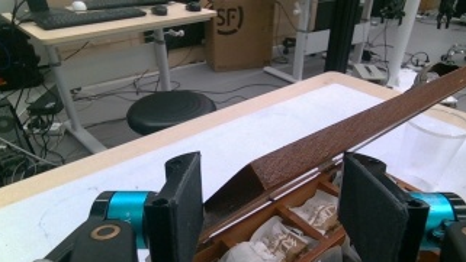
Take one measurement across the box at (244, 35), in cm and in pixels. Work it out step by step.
Real span ~ 55.8 cm
Edges: (205, 35), (272, 35)
Span in pixels = 272 - 205 = 67 px
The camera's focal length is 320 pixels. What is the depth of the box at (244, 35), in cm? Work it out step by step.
Depth = focal length * real span / span in pixels = 320 * 55.8 / 67 = 266.5 cm
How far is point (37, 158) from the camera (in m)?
1.43
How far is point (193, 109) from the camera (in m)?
1.11
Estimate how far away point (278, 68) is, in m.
2.67
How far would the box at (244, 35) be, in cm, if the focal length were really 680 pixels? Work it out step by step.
Depth = focal length * real span / span in pixels = 680 * 55.8 / 67 = 566.3 cm
